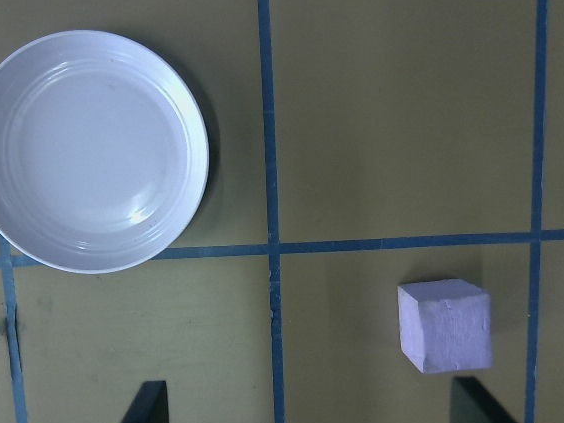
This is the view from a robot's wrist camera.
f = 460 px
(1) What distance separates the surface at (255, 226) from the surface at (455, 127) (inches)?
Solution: 7.8 inches
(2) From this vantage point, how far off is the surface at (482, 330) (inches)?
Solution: 14.6 inches
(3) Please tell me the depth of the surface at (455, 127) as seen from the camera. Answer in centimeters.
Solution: 41.2 centimeters
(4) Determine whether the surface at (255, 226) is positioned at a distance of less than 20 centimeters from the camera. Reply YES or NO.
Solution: NO
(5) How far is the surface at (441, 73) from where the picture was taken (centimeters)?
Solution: 40.7 centimeters
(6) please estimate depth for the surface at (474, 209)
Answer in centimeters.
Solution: 42.0 centimeters
